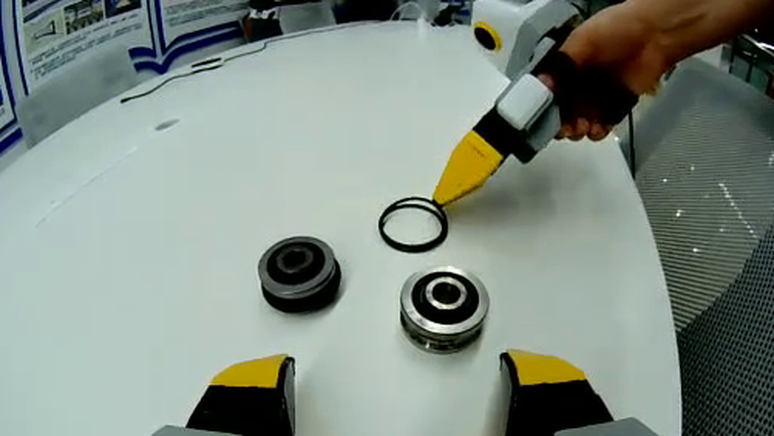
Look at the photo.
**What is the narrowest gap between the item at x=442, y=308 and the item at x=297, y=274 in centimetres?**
3.3

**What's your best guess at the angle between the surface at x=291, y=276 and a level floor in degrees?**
13

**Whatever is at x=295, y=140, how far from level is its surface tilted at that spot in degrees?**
0

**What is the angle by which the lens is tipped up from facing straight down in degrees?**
51

